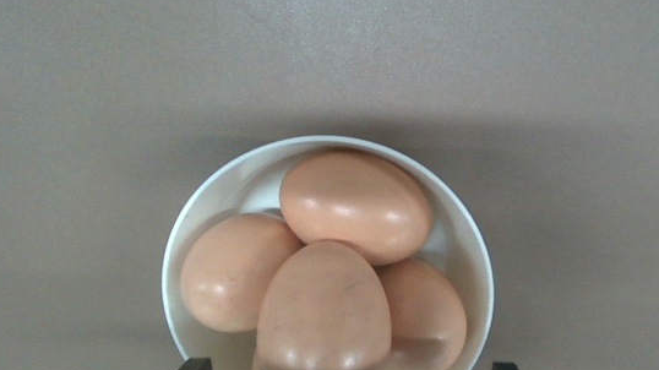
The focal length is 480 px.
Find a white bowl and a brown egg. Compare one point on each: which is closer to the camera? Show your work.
White bowl: pixel (244, 186), depth ≈ 18.1 cm
Brown egg: pixel (350, 196), depth ≈ 16.0 cm
Comparison: 16.0 < 18.1
Answer: brown egg
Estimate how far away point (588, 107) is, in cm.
19.4
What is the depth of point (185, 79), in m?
0.193
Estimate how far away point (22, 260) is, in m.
0.213
